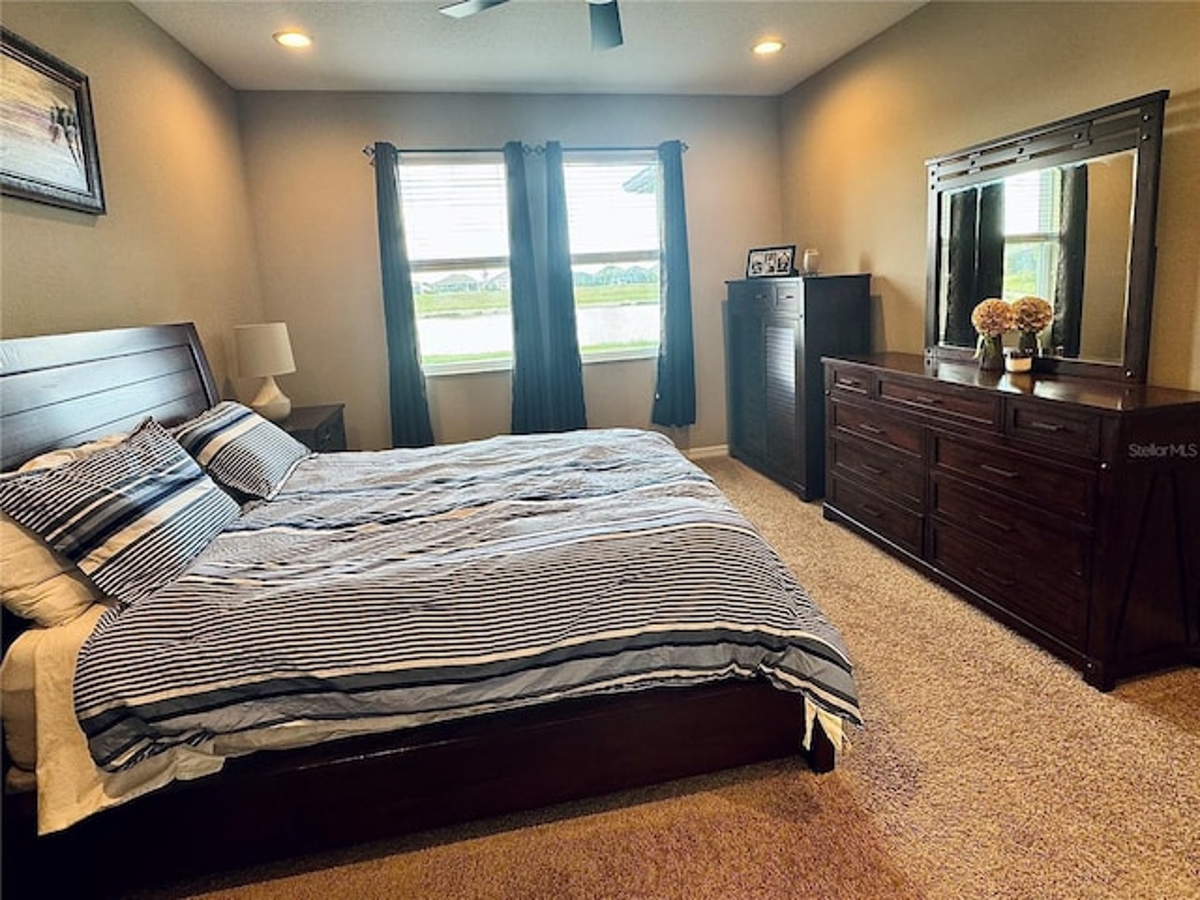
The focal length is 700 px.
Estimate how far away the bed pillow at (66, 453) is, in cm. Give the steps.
Edge pixels: (18, 470), (129, 434)
Real span ~ 33.1 cm
Span in the image = sqrt((129 - 18)**2 + (470 - 434)**2) = 117 px
Depth = focal length * real span / span in the image = 700 * 33.1 / 117 = 198.0 cm
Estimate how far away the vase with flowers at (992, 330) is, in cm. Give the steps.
Edge pixels: (991, 298), (997, 370)
Real span ~ 31.1 cm
Span in the image = sqrt((997 - 991)**2 + (370 - 298)**2) = 72 px
Depth = focal length * real span / span in the image = 700 * 31.1 / 72 = 302.4 cm
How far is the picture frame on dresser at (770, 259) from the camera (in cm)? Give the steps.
Edge pixels: (746, 262), (795, 260)
Real span ~ 33.8 cm
Span in the image = sqrt((795 - 746)**2 + (262 - 260)**2) = 49 px
Depth = focal length * real span / span in the image = 700 * 33.8 / 49 = 482.9 cm
